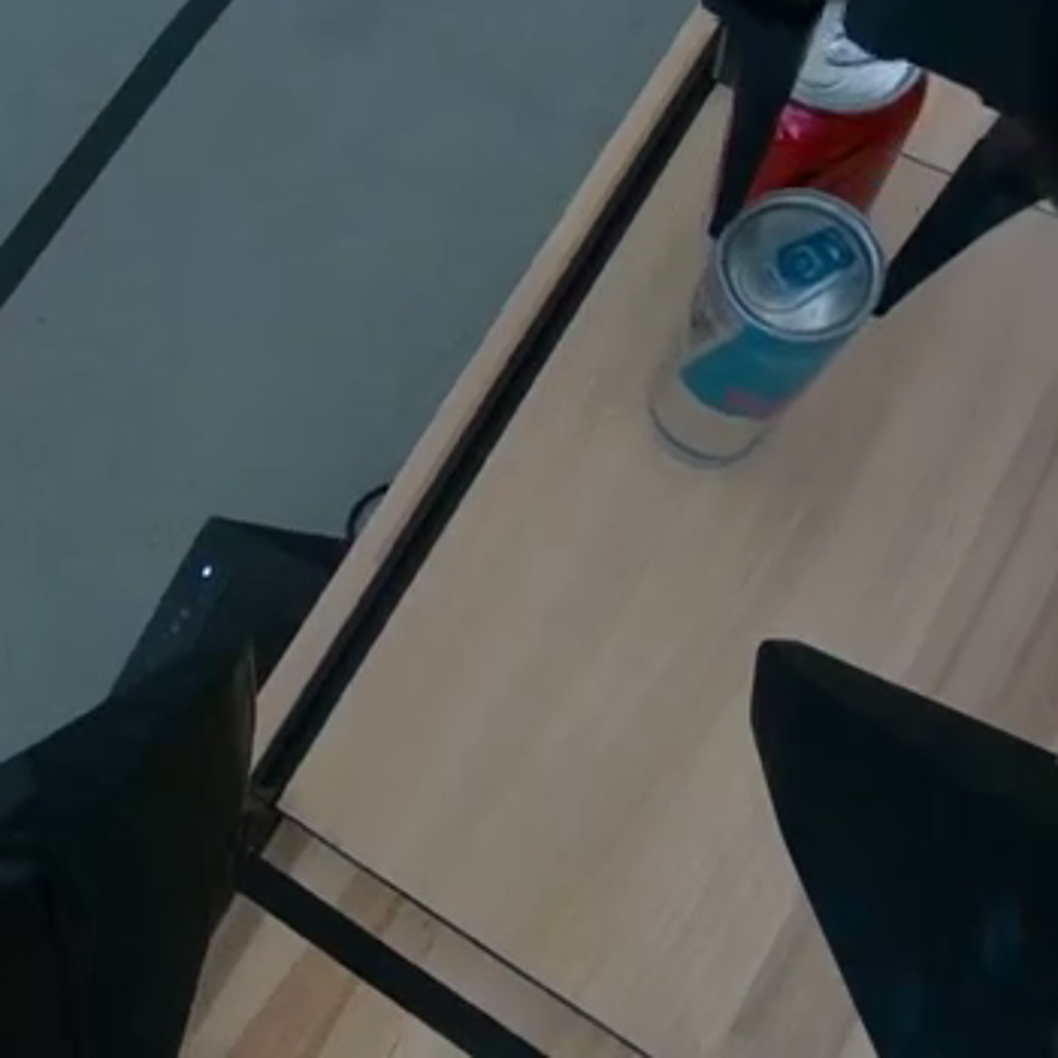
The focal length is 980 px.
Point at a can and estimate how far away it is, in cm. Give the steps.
Pixel: (793, 276)
Opposite edges: (704, 274), (815, 373)
Size in the image = √((815 - 704)² + (373 - 274)²) = 149 px
True size ≈ 4.8 cm
Depth = focal length · true size / size in the image = 980 · 4.8 / 149 = 31.6 cm
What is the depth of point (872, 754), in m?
0.086
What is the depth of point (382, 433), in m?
1.408
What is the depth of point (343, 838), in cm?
40.1
